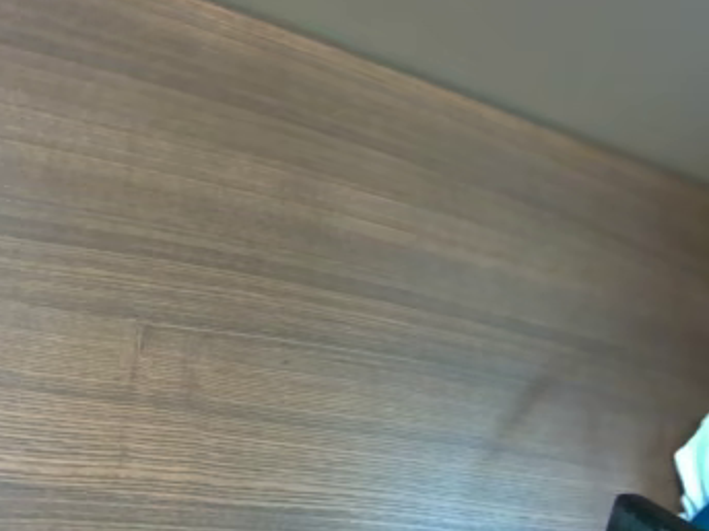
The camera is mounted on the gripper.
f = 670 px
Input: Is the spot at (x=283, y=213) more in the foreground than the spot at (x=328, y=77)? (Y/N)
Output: Y
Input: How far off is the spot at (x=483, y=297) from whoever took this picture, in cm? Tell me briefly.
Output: Around 55.4 centimetres.
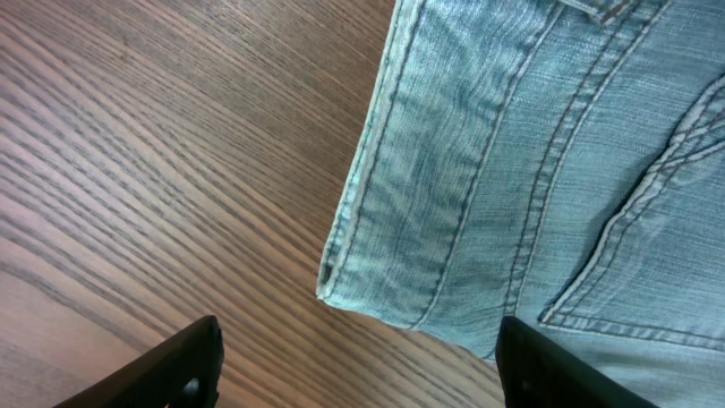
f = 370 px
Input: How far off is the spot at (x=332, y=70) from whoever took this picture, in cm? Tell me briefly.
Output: Around 15.5 centimetres.
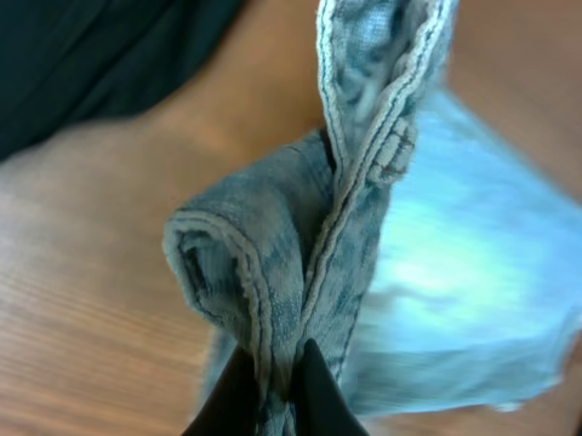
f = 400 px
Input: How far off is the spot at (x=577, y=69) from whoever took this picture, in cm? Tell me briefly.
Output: Around 31.3 centimetres.
